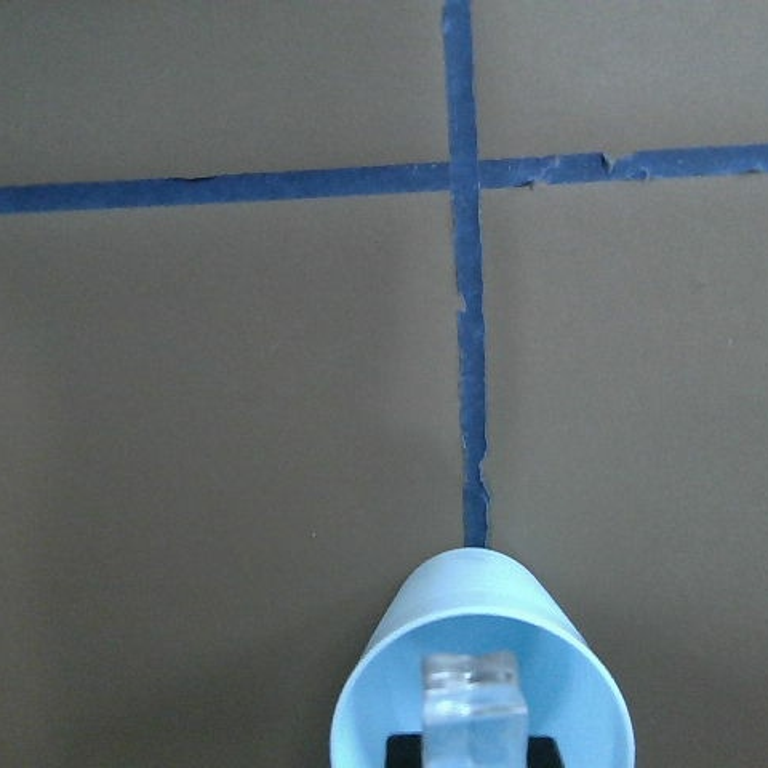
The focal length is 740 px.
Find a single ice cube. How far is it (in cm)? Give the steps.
Location: (472, 701)
Edges: (423, 709), (527, 709)
Span in the image = 527 − 423 = 104 px
Real span ≈ 2.1 cm
Distance from the camera = focal length × real span ÷ span in the image = 740 × 2.1 ÷ 104 = 14.9 cm
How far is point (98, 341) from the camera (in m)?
0.27
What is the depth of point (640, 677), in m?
0.27
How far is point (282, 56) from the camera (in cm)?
25.6
